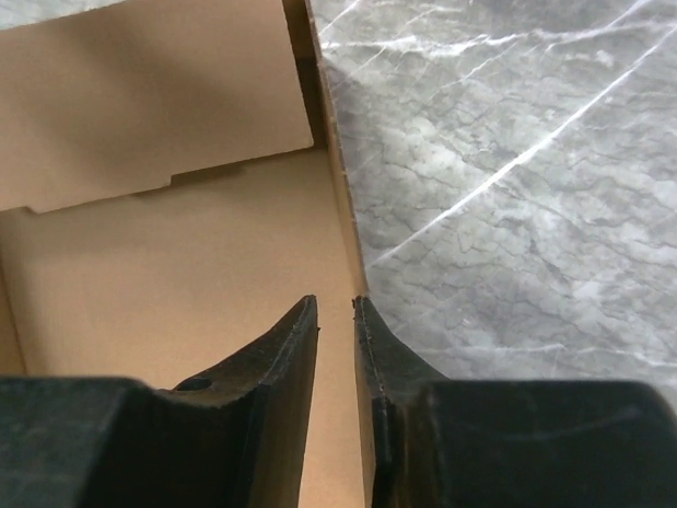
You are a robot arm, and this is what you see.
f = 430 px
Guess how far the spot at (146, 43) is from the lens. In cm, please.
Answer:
14.5 cm
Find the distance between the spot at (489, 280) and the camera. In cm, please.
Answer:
20.3 cm
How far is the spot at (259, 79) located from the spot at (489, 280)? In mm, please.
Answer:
135 mm
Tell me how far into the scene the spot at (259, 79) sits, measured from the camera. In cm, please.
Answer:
14.6 cm
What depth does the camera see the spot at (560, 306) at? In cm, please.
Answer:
20.1 cm
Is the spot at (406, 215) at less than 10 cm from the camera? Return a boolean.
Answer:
False
